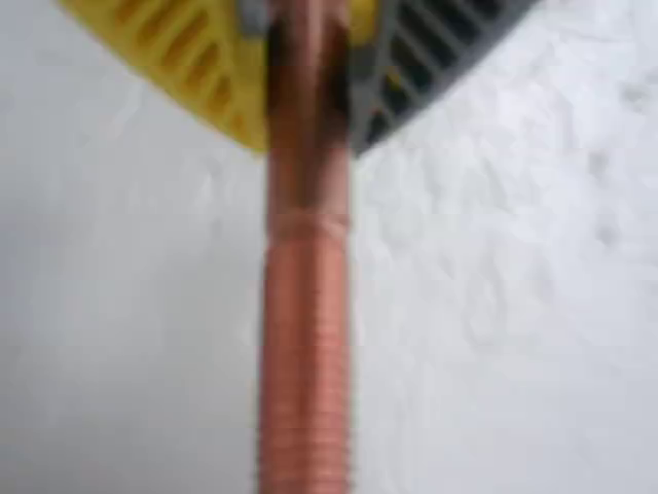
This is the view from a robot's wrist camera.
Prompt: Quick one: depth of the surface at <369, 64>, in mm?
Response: Roughly 82 mm from the viewpoint.

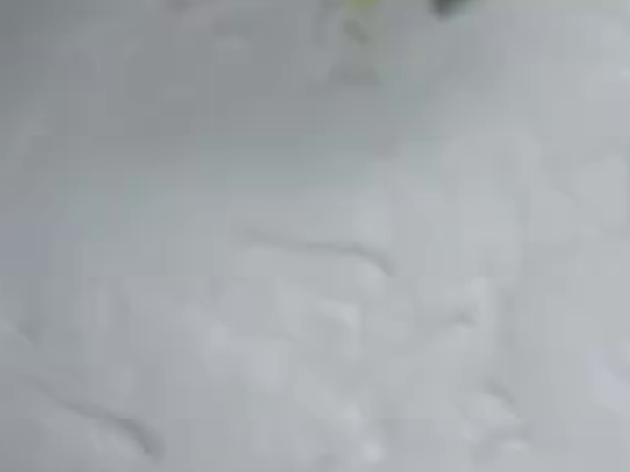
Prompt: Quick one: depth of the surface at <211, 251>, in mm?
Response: Roughly 144 mm from the viewpoint.

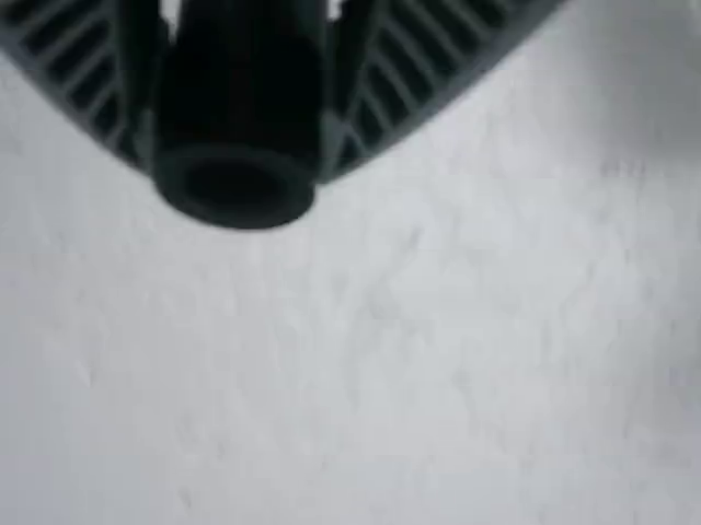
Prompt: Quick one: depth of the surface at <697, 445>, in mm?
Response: Roughly 257 mm from the viewpoint.

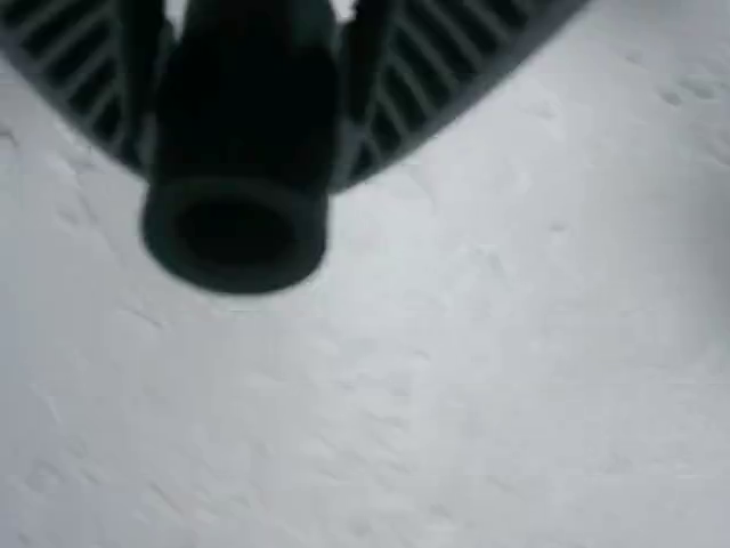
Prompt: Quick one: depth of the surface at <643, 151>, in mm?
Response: Roughly 226 mm from the viewpoint.

